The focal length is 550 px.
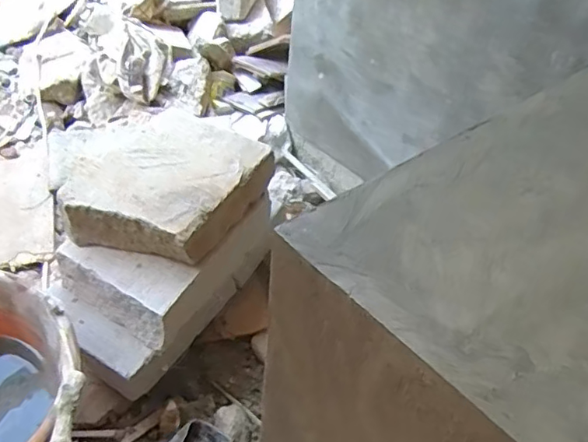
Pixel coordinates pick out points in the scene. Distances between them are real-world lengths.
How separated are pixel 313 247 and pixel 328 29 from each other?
0.814 m

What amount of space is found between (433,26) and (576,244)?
643 millimetres

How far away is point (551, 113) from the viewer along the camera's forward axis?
280 mm

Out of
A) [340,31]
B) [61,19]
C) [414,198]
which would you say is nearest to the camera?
[414,198]

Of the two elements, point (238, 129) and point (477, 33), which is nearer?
point (477, 33)

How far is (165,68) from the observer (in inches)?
45.24

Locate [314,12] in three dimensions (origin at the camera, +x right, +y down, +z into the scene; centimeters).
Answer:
(3.6, -36.0, 94.7)

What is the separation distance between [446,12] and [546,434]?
2.321ft

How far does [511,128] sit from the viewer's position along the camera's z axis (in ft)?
0.873

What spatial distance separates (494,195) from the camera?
22.6 cm

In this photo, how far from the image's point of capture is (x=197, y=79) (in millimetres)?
1143

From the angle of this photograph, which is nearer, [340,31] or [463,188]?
[463,188]

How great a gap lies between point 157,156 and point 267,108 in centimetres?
39.7

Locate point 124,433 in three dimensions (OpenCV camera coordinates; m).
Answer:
(-0.241, 0.301, 0.777)

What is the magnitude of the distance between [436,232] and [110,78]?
1.092 meters

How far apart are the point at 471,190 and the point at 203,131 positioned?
66.7cm

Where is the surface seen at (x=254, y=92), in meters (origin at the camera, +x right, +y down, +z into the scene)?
(-0.086, -0.283, 1.202)

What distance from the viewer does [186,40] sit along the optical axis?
4.164 ft

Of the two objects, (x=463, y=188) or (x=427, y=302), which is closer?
(x=427, y=302)

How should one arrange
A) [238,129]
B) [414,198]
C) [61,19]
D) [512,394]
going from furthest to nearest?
[61,19] → [238,129] → [414,198] → [512,394]

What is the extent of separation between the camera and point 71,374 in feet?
1.937

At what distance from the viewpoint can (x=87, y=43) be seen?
124.3 centimetres

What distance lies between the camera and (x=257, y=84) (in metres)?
1.235
